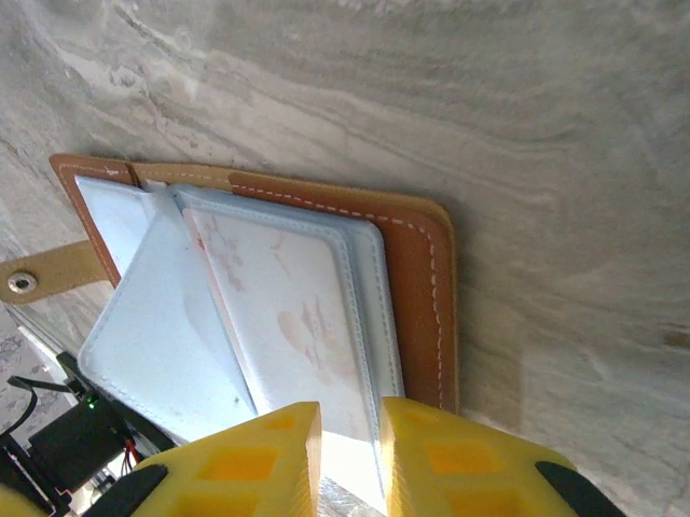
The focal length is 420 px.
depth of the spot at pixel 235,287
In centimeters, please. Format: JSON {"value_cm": 11.1}
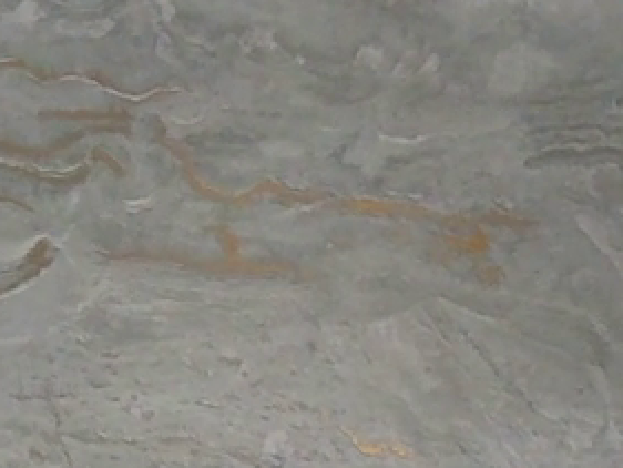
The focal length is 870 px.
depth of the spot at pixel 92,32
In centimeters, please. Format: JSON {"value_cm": 18.5}
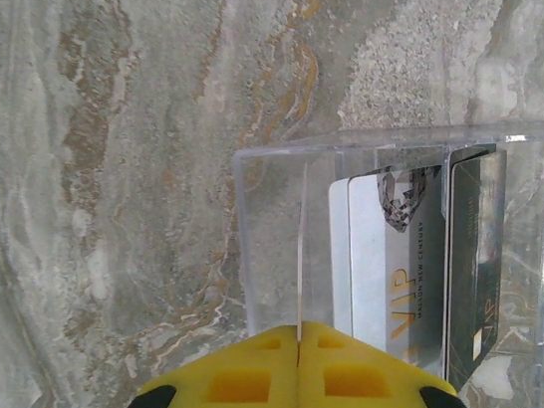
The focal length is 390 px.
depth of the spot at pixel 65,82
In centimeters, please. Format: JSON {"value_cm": 21.5}
